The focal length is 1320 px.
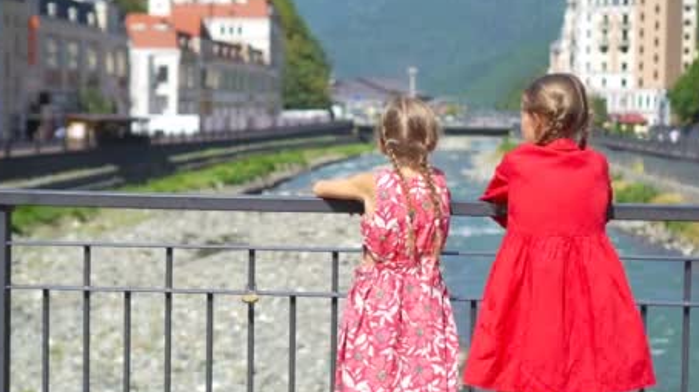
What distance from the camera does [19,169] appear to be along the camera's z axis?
135 feet

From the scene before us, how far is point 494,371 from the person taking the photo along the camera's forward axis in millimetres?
4519

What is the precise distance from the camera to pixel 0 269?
5369 millimetres

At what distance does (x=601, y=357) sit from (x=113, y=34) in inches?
3015

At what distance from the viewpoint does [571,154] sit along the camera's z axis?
4.51m

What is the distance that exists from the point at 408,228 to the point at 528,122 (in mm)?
556

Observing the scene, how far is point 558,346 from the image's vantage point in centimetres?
447

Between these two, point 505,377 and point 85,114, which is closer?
point 505,377

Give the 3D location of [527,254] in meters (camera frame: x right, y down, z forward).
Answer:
(0.61, 0.20, 4.51)

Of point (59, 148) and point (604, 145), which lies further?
point (604, 145)

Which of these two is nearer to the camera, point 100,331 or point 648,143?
point 100,331

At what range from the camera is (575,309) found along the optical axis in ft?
14.7

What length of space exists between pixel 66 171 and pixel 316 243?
13.4m

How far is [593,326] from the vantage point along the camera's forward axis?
176 inches

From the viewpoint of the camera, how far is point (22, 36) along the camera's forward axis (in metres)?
62.1

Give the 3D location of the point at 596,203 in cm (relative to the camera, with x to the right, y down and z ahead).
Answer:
(85, 3, 453)

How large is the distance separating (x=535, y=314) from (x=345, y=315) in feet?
2.15

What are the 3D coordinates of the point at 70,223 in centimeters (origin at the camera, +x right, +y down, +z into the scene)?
(-783, 78, 3712)

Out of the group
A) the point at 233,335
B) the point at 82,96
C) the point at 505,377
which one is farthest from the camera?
the point at 82,96

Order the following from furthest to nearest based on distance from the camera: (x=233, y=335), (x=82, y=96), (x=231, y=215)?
(x=82, y=96) → (x=231, y=215) → (x=233, y=335)

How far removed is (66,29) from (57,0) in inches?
71.6

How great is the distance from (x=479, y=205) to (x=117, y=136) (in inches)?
2126

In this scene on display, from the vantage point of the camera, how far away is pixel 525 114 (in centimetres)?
455
